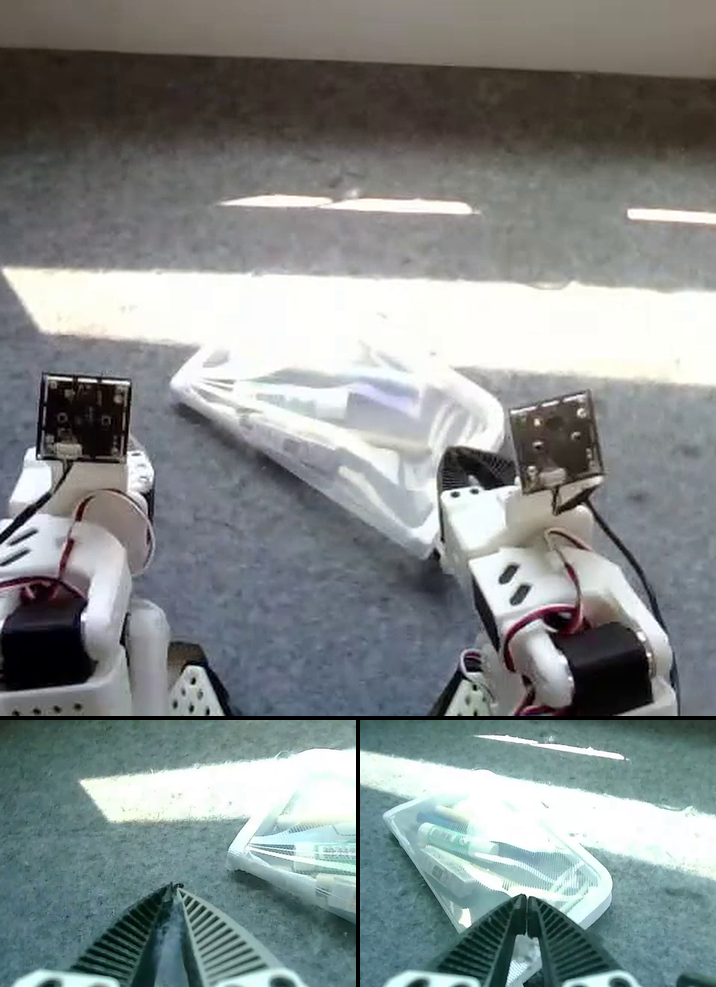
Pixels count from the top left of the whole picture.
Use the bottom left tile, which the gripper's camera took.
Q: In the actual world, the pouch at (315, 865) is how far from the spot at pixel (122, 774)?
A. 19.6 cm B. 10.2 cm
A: A.
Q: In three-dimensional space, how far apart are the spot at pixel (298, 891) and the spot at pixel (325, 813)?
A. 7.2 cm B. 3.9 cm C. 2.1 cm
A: A.
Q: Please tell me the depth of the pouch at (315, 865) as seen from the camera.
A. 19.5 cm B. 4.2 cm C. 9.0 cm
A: A.
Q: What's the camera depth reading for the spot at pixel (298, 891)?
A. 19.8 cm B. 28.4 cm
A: A.
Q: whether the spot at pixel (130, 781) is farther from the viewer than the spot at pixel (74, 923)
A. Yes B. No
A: A.
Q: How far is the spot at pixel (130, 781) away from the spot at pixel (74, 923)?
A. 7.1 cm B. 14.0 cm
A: B.
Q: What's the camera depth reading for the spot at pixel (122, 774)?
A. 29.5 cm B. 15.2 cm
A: A.
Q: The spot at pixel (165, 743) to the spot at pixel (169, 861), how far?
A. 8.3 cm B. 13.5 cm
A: B.
